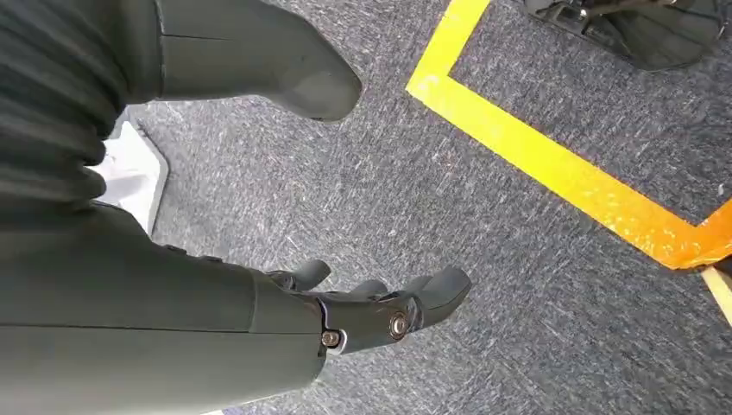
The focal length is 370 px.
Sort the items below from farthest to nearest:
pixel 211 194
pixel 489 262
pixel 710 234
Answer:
pixel 211 194 > pixel 489 262 > pixel 710 234

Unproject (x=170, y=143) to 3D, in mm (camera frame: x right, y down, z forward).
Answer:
(-596, -201, 1128)

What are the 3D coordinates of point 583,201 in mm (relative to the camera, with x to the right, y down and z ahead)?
(311, -12, 534)

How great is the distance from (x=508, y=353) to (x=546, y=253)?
18.6cm

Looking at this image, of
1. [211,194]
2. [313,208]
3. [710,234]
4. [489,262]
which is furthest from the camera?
[211,194]

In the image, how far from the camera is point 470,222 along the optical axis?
63.3cm

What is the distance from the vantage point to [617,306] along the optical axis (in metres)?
0.527

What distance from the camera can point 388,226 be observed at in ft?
2.386

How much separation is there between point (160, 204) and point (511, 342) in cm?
111.3

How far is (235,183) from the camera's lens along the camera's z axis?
97.6 centimetres

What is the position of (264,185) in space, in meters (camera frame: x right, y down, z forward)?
(-0.250, -0.061, 0.915)

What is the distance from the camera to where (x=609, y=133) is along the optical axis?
50.5 cm

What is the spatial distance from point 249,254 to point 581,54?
2.731 ft

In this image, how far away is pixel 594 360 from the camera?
1.814ft

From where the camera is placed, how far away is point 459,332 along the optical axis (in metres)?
0.671

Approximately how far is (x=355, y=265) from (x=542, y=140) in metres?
0.429

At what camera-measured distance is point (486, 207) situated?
61.5 centimetres

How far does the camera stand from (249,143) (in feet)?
3.041

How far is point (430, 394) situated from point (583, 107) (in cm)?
57.3

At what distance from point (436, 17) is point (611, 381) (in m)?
0.632

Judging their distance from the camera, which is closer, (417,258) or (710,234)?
(710,234)

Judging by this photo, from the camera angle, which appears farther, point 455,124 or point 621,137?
point 455,124
